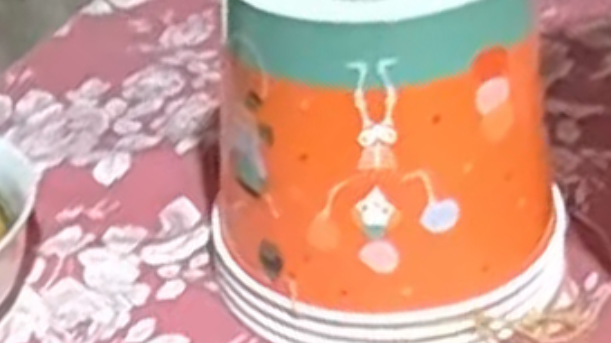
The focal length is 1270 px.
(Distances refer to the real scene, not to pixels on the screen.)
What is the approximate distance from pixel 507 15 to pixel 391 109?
5.9cm

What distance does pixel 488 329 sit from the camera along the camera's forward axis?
0.564 meters

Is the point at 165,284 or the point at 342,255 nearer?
the point at 342,255

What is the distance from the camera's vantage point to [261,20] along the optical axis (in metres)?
0.517

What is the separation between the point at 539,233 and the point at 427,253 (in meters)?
0.065

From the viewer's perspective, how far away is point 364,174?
514 mm

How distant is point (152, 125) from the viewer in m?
0.738

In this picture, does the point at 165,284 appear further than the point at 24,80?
No

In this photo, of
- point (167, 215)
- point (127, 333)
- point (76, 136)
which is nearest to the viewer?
point (127, 333)

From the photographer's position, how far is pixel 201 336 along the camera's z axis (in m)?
0.580

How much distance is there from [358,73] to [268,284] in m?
0.120

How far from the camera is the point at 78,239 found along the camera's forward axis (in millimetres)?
648

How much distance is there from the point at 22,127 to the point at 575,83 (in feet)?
1.075

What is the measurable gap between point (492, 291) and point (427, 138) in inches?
3.34

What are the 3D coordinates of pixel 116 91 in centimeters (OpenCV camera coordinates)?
(-11.6, -4.9, 77.2)

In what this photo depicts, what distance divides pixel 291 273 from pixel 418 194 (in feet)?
0.225

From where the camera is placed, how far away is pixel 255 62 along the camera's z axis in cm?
52.4

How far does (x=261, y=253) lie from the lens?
55.9 centimetres

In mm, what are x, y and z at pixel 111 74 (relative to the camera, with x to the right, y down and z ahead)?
(-122, -61, 789)

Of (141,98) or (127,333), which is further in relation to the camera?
(141,98)

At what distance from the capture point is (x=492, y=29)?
1.659 ft

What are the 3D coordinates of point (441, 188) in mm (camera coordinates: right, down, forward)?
(55, 7, 522)

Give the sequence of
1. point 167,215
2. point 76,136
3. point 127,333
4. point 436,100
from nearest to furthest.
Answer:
point 436,100, point 127,333, point 167,215, point 76,136
